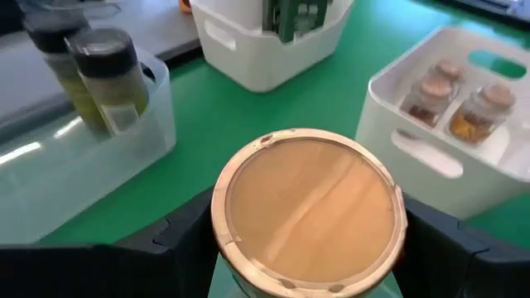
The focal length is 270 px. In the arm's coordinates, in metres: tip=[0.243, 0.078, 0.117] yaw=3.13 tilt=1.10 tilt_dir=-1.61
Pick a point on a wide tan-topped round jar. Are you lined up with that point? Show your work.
Wide tan-topped round jar: pixel (308, 210)
Going straight down, the gripper lands at: (292, 198)
Gap right in the image: about 0.001 m
Gap up in the image: about -0.020 m
Image right, in the arm's axes = (cos(yaw), sin(yaw)) = (cos(3.13), sin(3.13)) = (-1.000, 0.012)
Image up, in the arm's axes = (-sin(yaw), cos(yaw)) = (-0.012, -1.000)
Move = gap right * image right + gap up * image up = 0.001 * (-1.000, 0.012) + (-0.020) * (-0.012, -1.000) = (-0.001, 0.020) m
Target = tip + move = (0.243, 0.078) + (-0.001, 0.020) = (0.242, 0.098) m
Length of the move = sqrt((-0.001)^2 + 0.020^2) = 0.02002 m
Lined up (within 0.02 m)? 0.02002 >= 0.02, so no
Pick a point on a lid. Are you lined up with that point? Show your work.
Lid: pixel (217, 217)
Going straight down, the gripper lands at: (292, 198)
Gap right in the image: about -0.026 m
Gap up in the image: about -0.022 m
Image right, in the arm's axes = (cos(yaw), sin(yaw)) = (cos(3.13), sin(3.13)) = (-1.000, 0.012)
Image up, in the arm's axes = (-sin(yaw), cos(yaw)) = (-0.012, -1.000)
Move = gap right * image right + gap up * image up = -0.026 * (-1.000, 0.012) + (-0.022) * (-0.012, -1.000) = (0.026, 0.022) m
Target = tip + move = (0.243, 0.078) + (0.026, 0.022) = (0.269, 0.100) m
Length of the move = sqrt(0.026^2 + 0.022^2) = 0.034 m
Lined up (within 0.02 m)? 0.034 >= 0.02, so no
